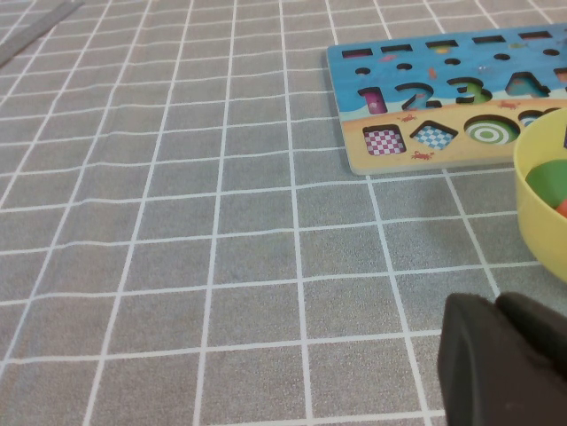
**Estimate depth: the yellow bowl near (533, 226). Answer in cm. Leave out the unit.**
26.8

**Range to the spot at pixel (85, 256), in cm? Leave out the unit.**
33.5

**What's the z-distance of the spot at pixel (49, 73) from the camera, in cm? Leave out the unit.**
54.5

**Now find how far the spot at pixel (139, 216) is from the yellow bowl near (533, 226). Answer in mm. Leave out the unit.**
238

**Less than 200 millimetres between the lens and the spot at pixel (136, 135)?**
No

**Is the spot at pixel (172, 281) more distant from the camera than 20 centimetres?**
Yes

